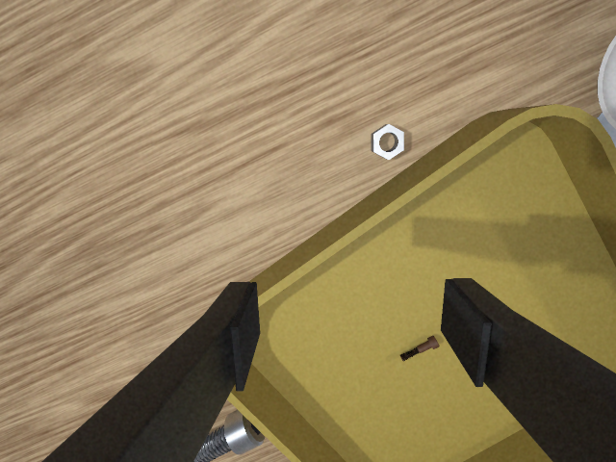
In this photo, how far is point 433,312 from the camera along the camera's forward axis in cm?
25.8

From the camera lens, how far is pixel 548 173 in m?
0.227

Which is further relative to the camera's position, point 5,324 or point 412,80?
point 5,324

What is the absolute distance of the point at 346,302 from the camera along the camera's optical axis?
0.255 meters

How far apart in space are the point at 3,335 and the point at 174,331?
0.128m

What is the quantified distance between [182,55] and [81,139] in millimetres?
86

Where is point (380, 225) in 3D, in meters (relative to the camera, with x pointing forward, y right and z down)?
(0.238, 0.051, -0.004)

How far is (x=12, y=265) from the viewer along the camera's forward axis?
0.251 meters

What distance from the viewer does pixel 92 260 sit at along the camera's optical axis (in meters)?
0.250

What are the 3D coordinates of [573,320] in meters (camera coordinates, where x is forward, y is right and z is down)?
(0.259, 0.208, 0.071)

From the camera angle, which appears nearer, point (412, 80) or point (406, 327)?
point (412, 80)

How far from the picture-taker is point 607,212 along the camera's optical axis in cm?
21.4

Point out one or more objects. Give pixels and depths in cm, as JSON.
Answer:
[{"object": "bolt", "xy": [421, 348], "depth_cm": 25.9}, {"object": "nut", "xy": [397, 144], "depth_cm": 21.8}, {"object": "tray", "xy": [494, 229], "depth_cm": 23.9}]

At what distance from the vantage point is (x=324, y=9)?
204 millimetres

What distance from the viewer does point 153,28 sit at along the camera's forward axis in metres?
0.208

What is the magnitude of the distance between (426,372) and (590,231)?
0.161 metres

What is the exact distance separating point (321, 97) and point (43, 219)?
8.13 inches
